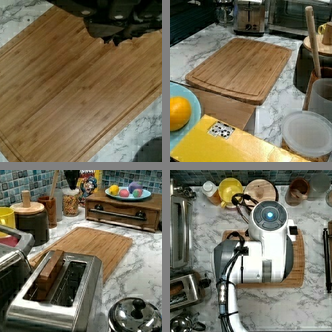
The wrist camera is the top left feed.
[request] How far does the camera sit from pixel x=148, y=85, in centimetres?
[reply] 42.8 cm.
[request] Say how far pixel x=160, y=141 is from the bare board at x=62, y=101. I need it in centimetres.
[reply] It comes to 19.8 cm.
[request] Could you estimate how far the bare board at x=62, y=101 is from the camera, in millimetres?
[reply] I'd say 423 mm.
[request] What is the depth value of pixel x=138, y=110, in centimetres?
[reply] Approximately 42.2 cm.
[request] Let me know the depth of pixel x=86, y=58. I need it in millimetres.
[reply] Approximately 439 mm.
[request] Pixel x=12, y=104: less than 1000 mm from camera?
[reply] yes
